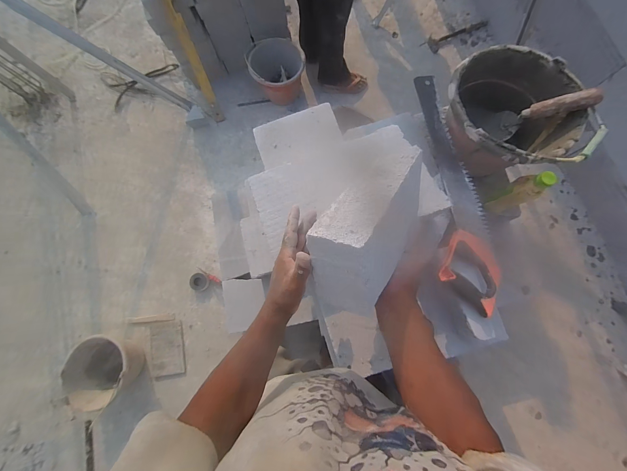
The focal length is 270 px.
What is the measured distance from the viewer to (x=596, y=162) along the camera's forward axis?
1.219 m

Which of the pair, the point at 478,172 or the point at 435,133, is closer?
the point at 435,133

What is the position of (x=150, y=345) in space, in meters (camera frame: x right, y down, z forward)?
(-0.777, 0.526, 1.295)

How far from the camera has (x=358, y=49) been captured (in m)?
1.579

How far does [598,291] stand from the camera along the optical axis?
126.3cm

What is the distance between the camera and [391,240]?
34.7cm

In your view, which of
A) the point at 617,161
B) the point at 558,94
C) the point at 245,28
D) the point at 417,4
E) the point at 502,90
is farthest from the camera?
the point at 417,4

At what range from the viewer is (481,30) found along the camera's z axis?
155.9cm

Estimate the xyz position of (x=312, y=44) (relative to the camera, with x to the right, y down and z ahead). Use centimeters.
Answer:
(-0.4, -90.4, 129.5)

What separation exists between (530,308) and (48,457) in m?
2.372

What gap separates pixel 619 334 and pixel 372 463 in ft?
5.450

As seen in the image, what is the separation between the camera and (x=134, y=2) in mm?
1680

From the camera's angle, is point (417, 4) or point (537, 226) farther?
point (417, 4)

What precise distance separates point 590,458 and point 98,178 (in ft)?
8.590

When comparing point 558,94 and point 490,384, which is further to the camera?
point 490,384

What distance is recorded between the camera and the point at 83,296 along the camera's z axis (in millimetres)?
1383

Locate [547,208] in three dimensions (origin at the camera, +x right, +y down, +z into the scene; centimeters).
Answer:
(114.9, -12.9, 133.7)

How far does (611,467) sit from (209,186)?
217.7cm

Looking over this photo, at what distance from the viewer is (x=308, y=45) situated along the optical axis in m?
1.334

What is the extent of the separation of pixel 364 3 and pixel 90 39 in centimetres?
163.5

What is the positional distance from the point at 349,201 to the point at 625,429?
173.8 cm

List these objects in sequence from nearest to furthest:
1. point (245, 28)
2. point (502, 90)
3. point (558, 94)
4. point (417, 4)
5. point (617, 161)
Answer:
point (558, 94)
point (502, 90)
point (617, 161)
point (245, 28)
point (417, 4)

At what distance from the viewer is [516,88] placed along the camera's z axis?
66.5 centimetres
